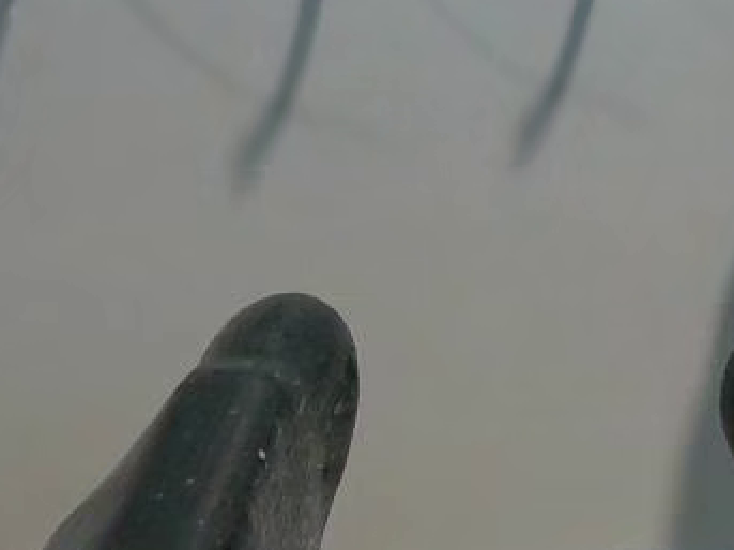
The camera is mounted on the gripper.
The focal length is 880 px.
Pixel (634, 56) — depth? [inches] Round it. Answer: Roughly 8 in.
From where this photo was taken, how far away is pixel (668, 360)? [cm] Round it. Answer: Roughly 21 cm.
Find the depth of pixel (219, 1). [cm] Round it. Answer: Roughly 18 cm.
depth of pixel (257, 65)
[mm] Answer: Roughly 188 mm.
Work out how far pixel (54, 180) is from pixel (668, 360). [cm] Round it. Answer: Roughly 15 cm.
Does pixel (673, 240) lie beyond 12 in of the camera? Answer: No.
